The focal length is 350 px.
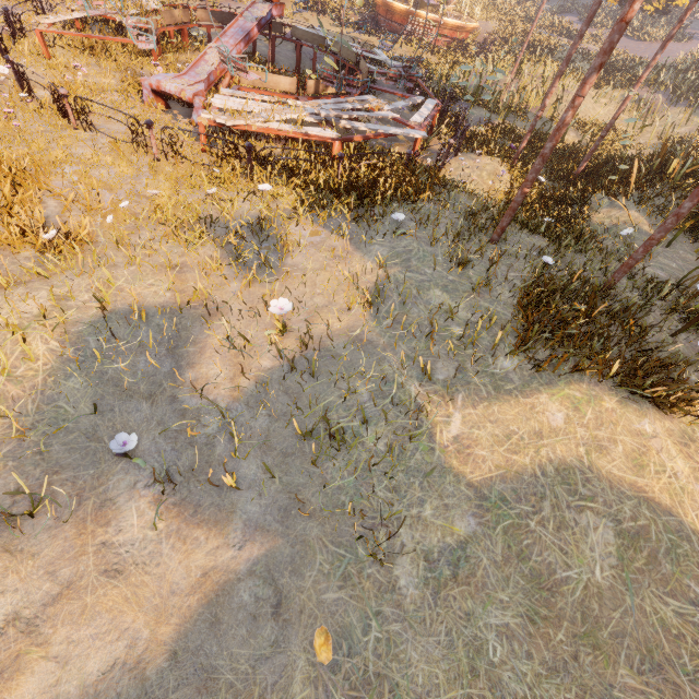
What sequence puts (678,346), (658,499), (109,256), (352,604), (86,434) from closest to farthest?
(352,604) < (86,434) < (658,499) < (109,256) < (678,346)

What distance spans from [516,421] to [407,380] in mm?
1420

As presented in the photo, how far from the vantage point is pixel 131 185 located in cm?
684

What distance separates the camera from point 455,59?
21203mm

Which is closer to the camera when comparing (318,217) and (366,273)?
(366,273)

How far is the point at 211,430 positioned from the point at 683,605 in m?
5.05

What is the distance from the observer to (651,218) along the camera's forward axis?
9.05 meters

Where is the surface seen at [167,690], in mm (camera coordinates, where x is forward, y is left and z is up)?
(2529, 1316, -2470)

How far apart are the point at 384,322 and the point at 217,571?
363 cm

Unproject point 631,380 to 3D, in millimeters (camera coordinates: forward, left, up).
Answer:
(4809, -3884, -428)

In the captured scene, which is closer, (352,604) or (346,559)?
(352,604)

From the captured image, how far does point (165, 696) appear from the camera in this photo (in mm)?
2508

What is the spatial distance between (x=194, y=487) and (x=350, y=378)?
7.08ft

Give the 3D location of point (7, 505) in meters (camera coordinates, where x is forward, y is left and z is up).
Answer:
(3.15, 3.08, -1.40)

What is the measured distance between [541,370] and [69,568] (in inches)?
214

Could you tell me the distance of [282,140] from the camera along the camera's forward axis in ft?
30.0

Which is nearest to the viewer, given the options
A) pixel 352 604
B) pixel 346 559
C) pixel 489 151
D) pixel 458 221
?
pixel 352 604

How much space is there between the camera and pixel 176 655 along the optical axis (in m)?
2.67

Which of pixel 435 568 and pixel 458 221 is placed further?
pixel 458 221

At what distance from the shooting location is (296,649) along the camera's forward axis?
9.11ft

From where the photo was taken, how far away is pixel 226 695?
100 inches

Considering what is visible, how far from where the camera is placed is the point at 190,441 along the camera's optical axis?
12.8 ft

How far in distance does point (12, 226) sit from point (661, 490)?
9.74 metres
